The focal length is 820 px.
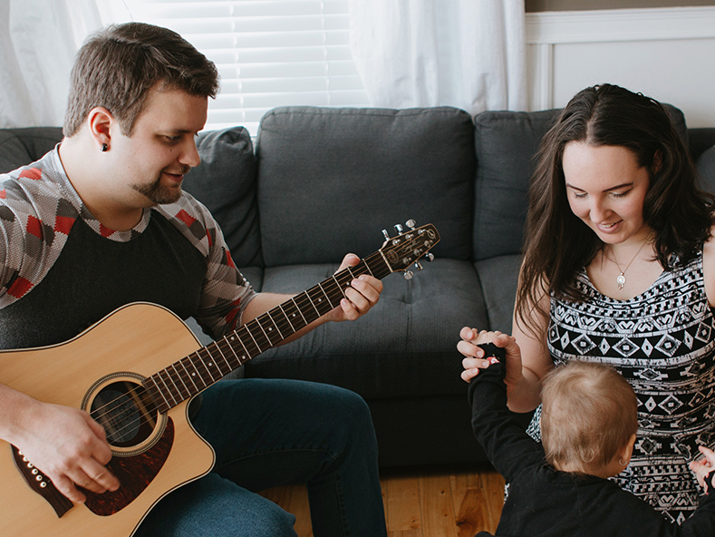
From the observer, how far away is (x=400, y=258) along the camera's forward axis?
4.82 ft

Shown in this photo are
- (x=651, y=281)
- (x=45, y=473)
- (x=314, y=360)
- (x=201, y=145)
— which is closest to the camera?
(x=45, y=473)

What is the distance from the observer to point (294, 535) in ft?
4.40

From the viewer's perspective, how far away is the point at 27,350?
1294 millimetres

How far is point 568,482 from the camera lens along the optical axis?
1.17 metres

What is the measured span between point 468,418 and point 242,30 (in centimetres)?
153

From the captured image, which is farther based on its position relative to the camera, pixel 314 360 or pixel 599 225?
pixel 314 360

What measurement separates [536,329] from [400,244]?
0.32 meters

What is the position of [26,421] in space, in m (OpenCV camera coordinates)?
(-0.47, 0.22, 1.19)

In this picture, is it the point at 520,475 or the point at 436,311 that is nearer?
the point at 520,475

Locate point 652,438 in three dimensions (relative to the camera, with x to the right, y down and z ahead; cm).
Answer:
(53, 30, 142)

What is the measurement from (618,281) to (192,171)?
1508 mm

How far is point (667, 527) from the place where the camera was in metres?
1.12

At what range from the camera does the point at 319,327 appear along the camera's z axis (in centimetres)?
208

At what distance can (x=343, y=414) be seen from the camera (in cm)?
158

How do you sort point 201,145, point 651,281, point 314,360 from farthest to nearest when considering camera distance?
1. point 201,145
2. point 314,360
3. point 651,281

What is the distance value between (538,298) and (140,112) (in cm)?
77

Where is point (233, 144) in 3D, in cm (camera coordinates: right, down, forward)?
(-38, -38, 257)

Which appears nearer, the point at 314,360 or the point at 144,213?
the point at 144,213

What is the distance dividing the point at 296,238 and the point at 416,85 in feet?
2.13

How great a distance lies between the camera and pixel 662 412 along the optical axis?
1.41 m

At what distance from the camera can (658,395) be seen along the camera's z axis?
140 cm

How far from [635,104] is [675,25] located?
1.54 meters
